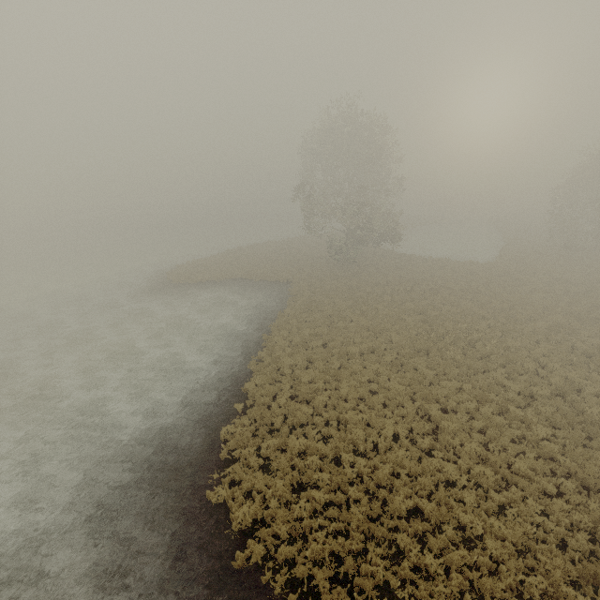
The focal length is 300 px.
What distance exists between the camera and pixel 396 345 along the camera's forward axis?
19.5 meters

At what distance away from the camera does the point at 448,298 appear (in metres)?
25.8

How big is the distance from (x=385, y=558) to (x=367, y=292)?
2137cm

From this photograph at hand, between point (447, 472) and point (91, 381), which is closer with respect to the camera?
point (447, 472)

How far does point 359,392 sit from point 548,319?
1651 cm

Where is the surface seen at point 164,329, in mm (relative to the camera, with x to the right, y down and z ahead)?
(-10943, 2386, 24234)

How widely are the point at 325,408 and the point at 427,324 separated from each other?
10.5 metres

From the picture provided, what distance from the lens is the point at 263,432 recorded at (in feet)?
43.1

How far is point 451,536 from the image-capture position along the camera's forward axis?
30.3 ft

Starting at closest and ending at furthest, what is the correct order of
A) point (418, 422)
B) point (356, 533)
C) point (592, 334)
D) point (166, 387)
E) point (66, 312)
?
1. point (356, 533)
2. point (418, 422)
3. point (166, 387)
4. point (592, 334)
5. point (66, 312)

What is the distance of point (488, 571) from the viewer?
27.8 ft

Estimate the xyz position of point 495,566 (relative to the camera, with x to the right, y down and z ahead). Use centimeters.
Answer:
(544, 742, 834)

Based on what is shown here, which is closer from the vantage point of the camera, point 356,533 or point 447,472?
point 356,533

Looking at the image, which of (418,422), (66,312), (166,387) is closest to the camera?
(418,422)

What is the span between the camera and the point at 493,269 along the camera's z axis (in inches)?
1302

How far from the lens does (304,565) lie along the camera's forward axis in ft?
28.9

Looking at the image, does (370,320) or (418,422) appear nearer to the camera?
(418,422)

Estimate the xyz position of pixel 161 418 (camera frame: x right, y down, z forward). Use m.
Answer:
(-6.83, 5.86, 14.81)

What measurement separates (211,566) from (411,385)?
1171 centimetres

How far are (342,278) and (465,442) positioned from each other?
22321 mm
